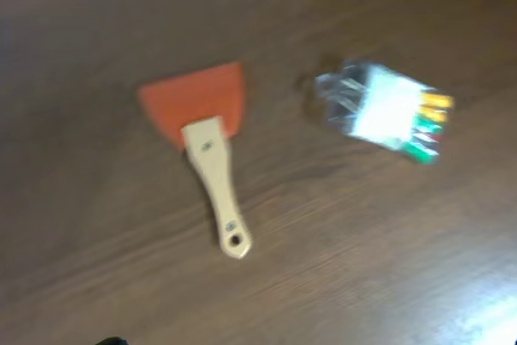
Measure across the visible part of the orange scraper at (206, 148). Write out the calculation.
True size ≈ 18.1 cm
Opposite edges: (188, 75), (235, 258)
Apparent size = √((235 - 188)² + (258 - 75)²) = 189 px
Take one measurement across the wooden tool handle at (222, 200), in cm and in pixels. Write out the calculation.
True size ≈ 12.9 cm
Opposite edges: (200, 122), (239, 258)
Apparent size = √((239 - 200)² + (258 - 122)²) = 141 px
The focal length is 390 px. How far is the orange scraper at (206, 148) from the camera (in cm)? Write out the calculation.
Distance from the camera = focal length · true size / apparent size = 390 · 18.1 / 189 = 37.3 cm
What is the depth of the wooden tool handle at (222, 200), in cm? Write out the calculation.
Distance from the camera = focal length · true size / apparent size = 390 · 12.9 / 141 = 35.7 cm
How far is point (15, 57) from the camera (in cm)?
36.9
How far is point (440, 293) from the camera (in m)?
0.373
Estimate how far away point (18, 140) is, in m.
0.361
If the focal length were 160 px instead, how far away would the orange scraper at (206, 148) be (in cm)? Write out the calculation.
Distance from the camera = focal length · true size / apparent size = 160 · 18.1 / 189 = 15.3 cm
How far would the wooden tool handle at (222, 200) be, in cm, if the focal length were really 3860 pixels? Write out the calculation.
Distance from the camera = focal length · true size / apparent size = 3860 · 12.9 / 141 = 353.1 cm
